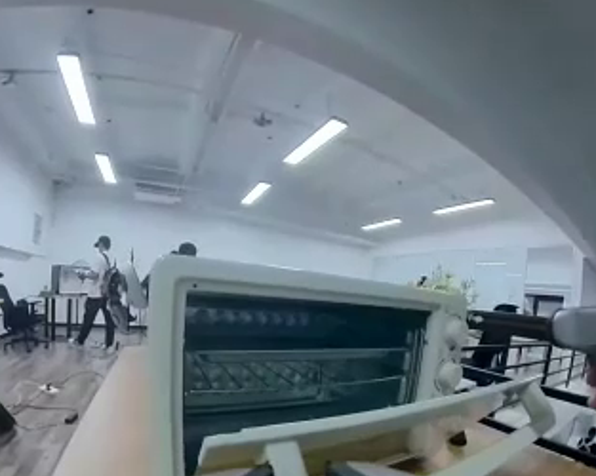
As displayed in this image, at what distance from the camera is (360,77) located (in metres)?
1.47

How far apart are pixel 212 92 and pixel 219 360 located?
4007 mm

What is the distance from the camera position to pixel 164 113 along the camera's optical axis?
4.05 m

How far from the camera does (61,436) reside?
4.250 feet

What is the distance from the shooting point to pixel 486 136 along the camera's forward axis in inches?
68.06

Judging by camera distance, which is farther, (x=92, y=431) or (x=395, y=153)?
(x=395, y=153)

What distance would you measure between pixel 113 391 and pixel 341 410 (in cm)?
56.6

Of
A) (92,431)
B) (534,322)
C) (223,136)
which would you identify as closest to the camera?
(92,431)

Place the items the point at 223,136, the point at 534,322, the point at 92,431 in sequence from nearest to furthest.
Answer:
the point at 92,431 < the point at 534,322 < the point at 223,136

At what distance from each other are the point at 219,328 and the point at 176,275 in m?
0.07

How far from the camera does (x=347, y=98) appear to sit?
3.72 meters

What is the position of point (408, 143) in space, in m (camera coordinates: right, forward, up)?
(1.698, 4.514, 1.542)

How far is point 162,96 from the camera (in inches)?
144.54

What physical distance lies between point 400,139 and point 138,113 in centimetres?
385.1

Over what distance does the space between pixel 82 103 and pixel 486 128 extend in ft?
11.77

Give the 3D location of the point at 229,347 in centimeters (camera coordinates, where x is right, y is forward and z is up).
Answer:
(-6.9, 26.3, -10.5)

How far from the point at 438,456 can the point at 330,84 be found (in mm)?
3860

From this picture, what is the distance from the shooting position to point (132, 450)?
31.8cm

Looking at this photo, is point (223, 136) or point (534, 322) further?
point (223, 136)

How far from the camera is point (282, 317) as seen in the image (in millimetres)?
292

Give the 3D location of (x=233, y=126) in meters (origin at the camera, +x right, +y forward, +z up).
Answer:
(-0.983, 4.551, 1.753)

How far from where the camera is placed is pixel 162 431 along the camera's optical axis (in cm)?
19.1
